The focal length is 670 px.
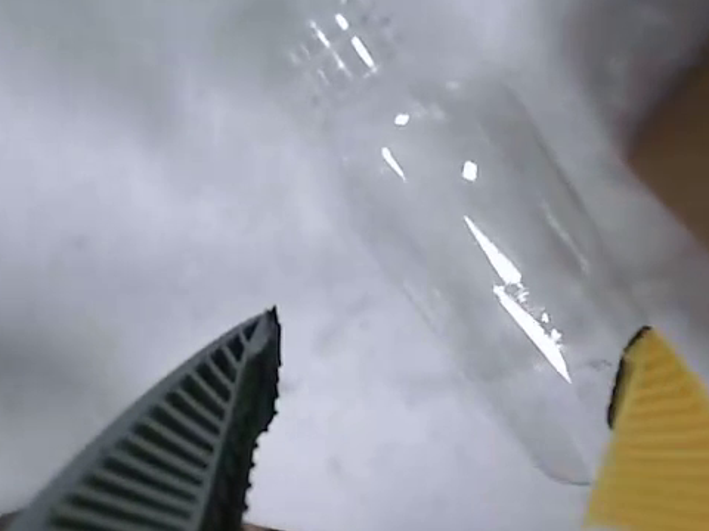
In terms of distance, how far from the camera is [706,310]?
175mm

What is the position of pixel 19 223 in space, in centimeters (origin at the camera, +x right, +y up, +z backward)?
(-8.0, 1.0, -15.8)

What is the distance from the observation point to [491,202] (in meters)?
0.16

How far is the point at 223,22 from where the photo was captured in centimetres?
13.6

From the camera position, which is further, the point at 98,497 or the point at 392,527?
the point at 392,527

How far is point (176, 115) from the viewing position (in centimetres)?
14.6

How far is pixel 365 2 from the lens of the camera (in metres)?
0.13

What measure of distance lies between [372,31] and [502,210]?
0.05 meters

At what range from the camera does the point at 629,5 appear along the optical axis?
13.5cm

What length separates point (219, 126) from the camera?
147 millimetres

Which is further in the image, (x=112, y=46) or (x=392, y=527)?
(x=392, y=527)

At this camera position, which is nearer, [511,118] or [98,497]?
[98,497]

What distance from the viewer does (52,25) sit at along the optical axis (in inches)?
5.36

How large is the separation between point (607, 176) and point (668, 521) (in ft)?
0.30

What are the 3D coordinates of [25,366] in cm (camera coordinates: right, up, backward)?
(-8.8, -2.7, -17.9)

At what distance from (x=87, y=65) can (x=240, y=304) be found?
6.7cm

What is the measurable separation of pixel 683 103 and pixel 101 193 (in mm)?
129
